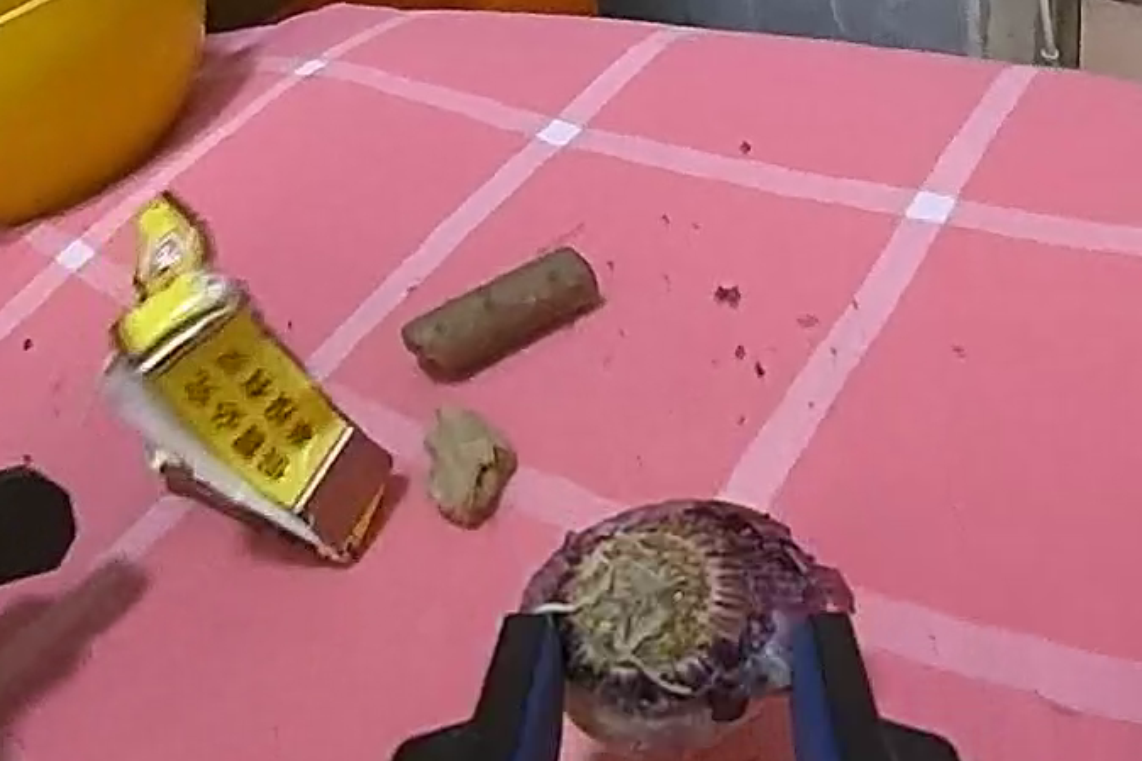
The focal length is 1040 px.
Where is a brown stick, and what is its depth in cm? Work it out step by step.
Position in the image: (519, 305)
Edge pixels: (417, 358), (591, 271)
Span in pixels = √((591 − 417)² + (358 − 271)²) = 195 px
Physical span ≈ 4.0 cm
Distance = focal length × physical span ÷ span in pixels = 1040 × 4.0 ÷ 195 = 21.3 cm
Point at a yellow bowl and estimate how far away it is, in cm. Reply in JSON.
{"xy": [29, 99], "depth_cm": 25.4}
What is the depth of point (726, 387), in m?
0.20
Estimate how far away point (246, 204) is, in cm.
26.8
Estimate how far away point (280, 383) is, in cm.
17.0
